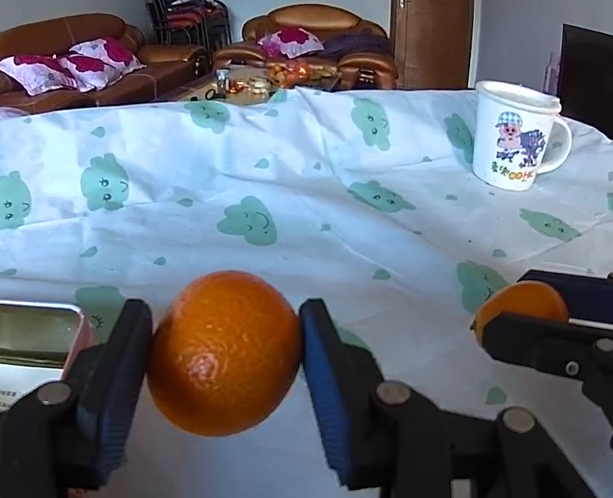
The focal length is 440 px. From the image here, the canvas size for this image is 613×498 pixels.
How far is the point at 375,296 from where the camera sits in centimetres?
27.1

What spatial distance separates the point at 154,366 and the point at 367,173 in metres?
0.355

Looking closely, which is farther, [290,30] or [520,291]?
[290,30]

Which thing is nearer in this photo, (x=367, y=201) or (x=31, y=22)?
(x=367, y=201)

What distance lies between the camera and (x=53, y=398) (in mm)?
70

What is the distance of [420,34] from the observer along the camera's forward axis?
387.1 cm

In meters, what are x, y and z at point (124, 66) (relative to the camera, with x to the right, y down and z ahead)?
(-1.250, -1.273, 2.636)

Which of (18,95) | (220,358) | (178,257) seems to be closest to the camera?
(220,358)

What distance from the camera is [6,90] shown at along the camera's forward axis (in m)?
1.850

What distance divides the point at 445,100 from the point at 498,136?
0.439ft

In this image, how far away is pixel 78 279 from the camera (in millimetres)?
255

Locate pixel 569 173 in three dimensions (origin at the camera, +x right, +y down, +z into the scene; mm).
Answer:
(306, -74, 425)

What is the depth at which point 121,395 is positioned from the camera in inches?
3.14

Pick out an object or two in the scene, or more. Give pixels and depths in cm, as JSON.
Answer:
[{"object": "tabletop", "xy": [307, 199], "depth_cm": 35.6}]

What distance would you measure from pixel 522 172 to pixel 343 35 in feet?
11.472

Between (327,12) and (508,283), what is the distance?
12.933 feet

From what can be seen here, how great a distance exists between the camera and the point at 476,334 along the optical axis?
0.524 ft

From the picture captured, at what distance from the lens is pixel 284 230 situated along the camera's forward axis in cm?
33.0
